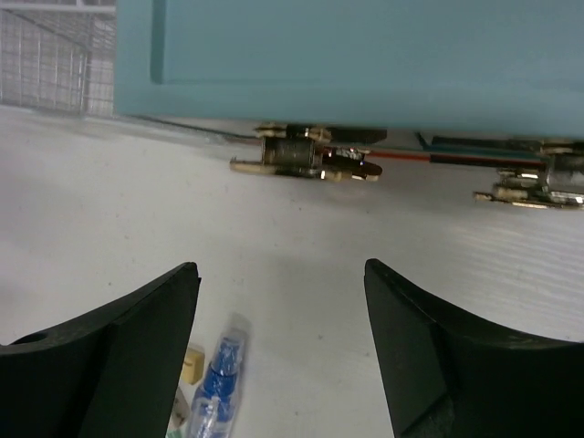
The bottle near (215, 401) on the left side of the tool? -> Yes
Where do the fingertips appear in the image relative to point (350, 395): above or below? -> Above
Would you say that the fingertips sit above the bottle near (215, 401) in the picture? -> Yes
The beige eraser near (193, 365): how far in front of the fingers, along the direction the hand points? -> About 1.2 cm
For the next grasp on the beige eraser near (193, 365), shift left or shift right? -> Left
